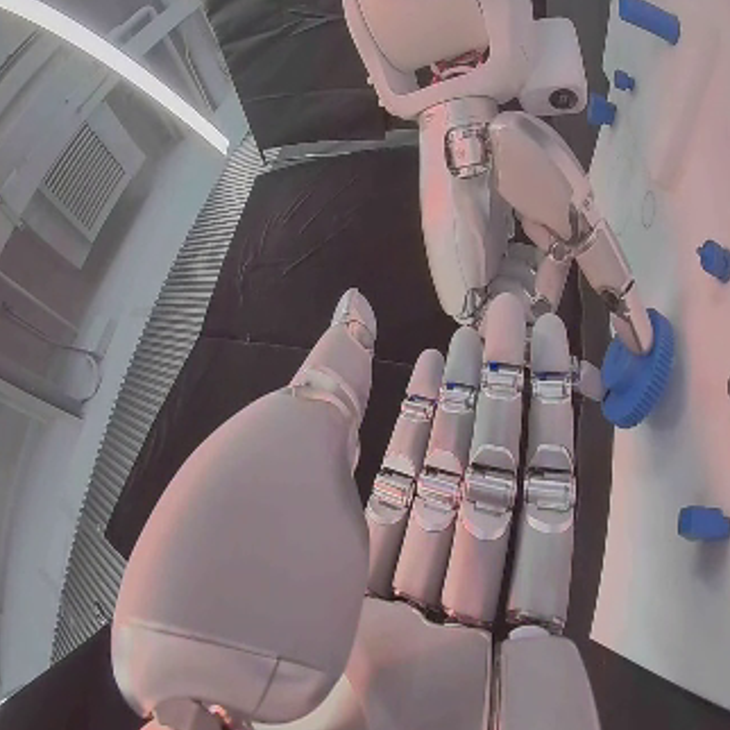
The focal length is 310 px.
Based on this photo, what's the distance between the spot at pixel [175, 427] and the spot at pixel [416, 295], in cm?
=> approximately 90.5 centimeters
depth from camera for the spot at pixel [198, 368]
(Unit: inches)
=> approximately 41.5 inches
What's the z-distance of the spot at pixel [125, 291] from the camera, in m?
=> approximately 1.566 meters
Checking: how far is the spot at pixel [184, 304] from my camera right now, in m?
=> approximately 1.311 meters
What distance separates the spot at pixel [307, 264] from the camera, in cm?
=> approximately 104.9 centimeters
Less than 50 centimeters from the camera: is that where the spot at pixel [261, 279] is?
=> nope
